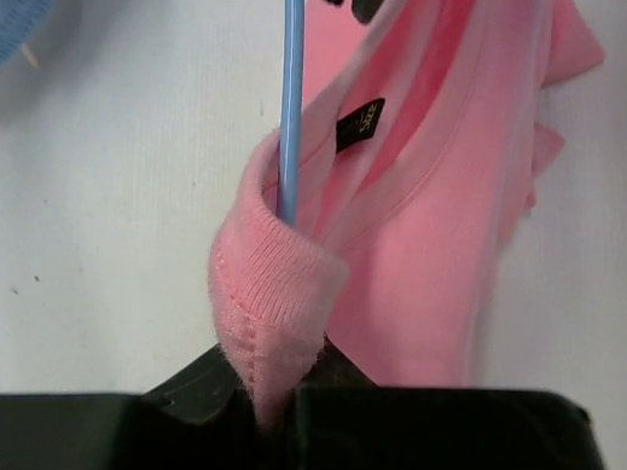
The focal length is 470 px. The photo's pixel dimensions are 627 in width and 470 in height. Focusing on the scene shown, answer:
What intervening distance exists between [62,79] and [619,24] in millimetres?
438

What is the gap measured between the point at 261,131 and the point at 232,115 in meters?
0.029

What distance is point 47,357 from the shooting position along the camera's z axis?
40.4 centimetres

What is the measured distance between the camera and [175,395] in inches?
3.03

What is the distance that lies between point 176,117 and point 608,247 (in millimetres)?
333

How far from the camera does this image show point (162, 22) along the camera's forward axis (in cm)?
40.2

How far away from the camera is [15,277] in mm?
419

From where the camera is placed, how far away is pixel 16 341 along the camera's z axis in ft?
1.355

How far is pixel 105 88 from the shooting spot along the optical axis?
1.350ft

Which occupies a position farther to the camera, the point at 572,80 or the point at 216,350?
the point at 572,80

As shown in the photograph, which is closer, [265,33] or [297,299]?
[297,299]

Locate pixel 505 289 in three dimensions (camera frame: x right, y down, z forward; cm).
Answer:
(13.1, 3.7, 32.8)

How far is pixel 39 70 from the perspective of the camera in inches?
16.92

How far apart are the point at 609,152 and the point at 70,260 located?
0.423m

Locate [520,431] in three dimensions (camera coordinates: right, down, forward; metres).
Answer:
(0.014, 0.014, 0.033)

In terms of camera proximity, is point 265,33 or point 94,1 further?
point 94,1

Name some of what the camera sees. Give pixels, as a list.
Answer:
- t-shirt (439, 244)

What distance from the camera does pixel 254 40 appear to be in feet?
1.250
